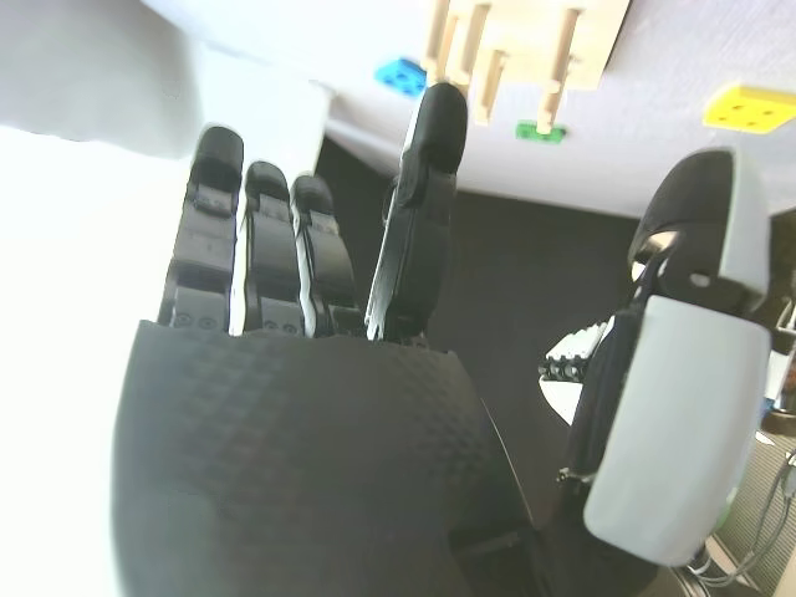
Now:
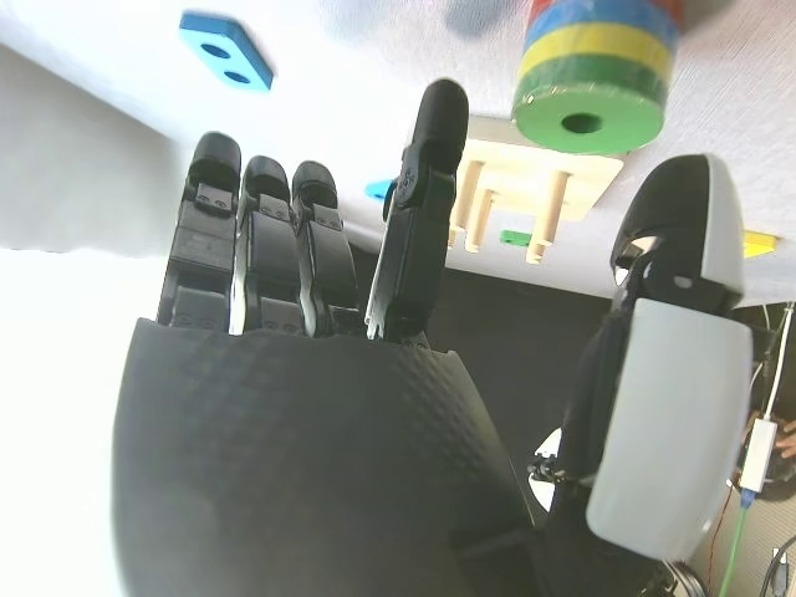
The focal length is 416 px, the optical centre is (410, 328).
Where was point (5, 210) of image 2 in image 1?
[20, 90]
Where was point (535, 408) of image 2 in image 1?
[550, 330]
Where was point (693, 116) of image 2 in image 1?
out of view
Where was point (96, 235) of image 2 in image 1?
[110, 126]
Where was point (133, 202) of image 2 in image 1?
[144, 94]
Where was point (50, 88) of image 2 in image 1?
out of view
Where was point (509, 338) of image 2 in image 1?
[525, 260]
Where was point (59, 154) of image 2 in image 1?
[67, 35]
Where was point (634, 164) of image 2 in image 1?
[648, 2]
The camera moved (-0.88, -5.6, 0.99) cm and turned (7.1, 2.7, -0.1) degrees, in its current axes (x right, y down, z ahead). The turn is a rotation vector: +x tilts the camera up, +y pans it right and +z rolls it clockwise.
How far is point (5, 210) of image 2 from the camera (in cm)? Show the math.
Match in image 1: (20, 90)
Lens distortion: too large to triangulate
Estimated depth: about 29.2 cm
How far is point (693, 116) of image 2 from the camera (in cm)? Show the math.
Match in image 1: out of view, so can't triangulate
Estimated depth: about 17.3 cm
